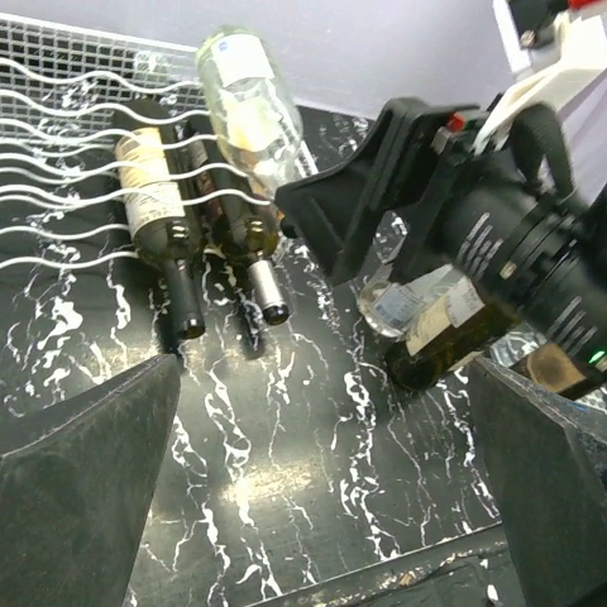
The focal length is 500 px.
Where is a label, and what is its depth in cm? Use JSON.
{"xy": [239, 53], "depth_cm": 50.3}
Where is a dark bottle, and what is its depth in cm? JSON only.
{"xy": [244, 228], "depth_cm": 55.1}
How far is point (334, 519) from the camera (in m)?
0.49
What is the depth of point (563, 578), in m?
0.09
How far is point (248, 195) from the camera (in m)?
0.55
